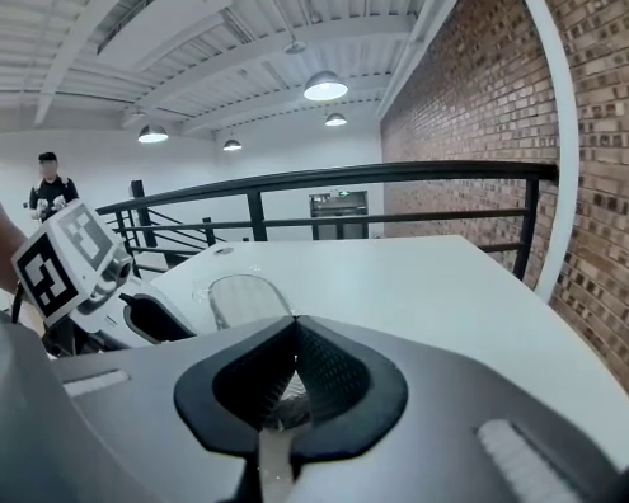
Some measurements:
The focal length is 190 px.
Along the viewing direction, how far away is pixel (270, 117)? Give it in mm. 4748 millimetres.
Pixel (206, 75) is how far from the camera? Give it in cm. 186.8 centimetres.
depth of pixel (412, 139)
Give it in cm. 263.5 centimetres.
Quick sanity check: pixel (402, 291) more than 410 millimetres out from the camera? Nope.
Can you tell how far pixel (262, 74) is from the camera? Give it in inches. 100.5 inches.
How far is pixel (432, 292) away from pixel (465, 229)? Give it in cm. 183.7 centimetres.
